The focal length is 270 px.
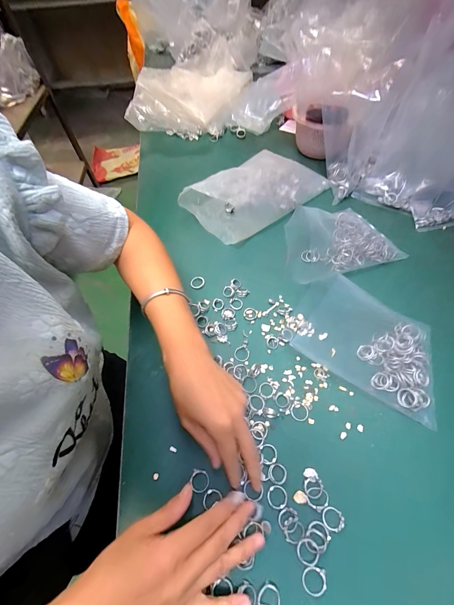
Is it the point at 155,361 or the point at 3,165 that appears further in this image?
the point at 155,361

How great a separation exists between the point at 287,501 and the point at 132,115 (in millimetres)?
903

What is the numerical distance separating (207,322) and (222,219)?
0.242 metres

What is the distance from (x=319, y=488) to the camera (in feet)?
0.946

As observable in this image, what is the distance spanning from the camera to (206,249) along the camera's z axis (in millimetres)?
520

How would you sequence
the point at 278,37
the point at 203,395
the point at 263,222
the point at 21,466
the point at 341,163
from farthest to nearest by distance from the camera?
1. the point at 278,37
2. the point at 341,163
3. the point at 263,222
4. the point at 203,395
5. the point at 21,466

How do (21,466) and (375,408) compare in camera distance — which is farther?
(375,408)

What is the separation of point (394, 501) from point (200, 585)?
207 mm

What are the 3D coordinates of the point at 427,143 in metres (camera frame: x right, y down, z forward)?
(0.391, -0.309, 0.526)

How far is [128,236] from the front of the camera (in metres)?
0.351

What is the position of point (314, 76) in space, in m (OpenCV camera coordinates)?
(0.174, -0.449, 0.537)

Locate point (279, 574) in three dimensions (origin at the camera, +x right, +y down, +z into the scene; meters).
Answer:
(0.049, 0.253, 0.252)

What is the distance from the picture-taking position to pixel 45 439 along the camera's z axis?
0.213m

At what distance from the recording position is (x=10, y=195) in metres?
0.204

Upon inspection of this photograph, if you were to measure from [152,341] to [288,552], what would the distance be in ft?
0.914

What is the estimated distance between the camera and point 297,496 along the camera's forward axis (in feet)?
0.938

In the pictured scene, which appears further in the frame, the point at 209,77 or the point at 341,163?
the point at 209,77

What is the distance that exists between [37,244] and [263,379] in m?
0.290

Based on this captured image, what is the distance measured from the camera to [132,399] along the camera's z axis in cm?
35.3

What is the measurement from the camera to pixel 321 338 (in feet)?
1.268

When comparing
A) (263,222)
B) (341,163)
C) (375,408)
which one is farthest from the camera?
(341,163)

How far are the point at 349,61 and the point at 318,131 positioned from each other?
0.228m

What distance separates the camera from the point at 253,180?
518 mm
